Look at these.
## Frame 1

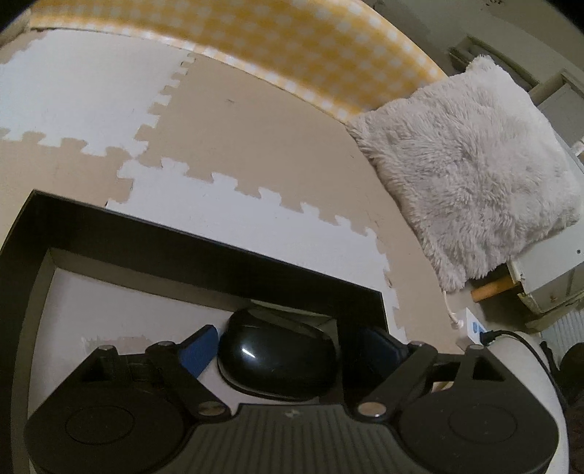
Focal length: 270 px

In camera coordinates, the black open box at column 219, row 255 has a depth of 12.3 centimeters.
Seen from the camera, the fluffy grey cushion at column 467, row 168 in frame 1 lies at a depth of 32.9 centimeters.
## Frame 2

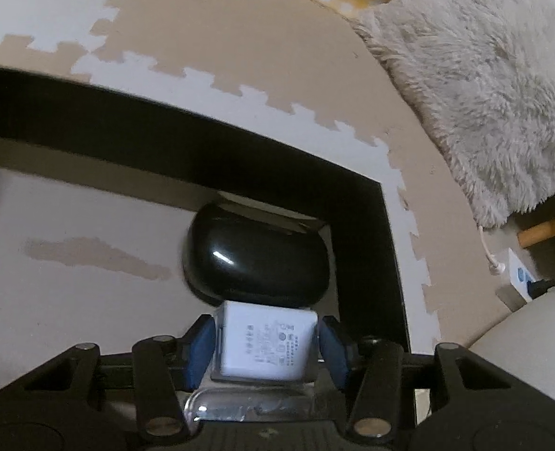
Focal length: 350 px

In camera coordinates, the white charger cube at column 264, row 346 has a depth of 14.9 centimeters.
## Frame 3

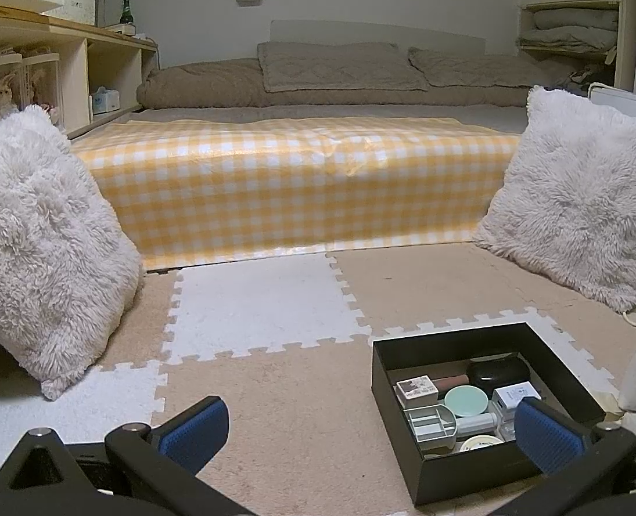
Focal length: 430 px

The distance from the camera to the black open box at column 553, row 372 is 41.9 centimeters.
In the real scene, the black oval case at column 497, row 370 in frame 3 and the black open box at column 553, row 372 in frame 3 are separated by 6.7 centimeters, point to point.
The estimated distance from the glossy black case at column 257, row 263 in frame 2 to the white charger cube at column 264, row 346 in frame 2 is 3.9 centimeters.
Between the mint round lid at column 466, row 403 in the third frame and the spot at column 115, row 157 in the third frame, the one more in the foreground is the mint round lid at column 466, row 403 in the third frame.
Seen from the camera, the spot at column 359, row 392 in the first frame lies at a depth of 14.8 centimeters.
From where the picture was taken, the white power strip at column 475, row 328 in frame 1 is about 35.9 centimeters away.
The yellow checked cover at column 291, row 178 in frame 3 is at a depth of 75.3 centimeters.
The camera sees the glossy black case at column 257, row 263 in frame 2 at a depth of 16.6 centimeters.
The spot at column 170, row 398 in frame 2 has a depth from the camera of 6.9 centimeters.
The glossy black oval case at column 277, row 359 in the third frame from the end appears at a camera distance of 14.8 centimeters.
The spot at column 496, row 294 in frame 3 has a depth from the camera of 67.9 centimeters.
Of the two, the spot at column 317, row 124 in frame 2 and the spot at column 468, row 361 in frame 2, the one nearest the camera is the spot at column 468, row 361 in frame 2.
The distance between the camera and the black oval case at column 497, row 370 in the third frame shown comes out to 45.9 centimeters.
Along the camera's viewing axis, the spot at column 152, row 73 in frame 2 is 22.5 centimeters out.
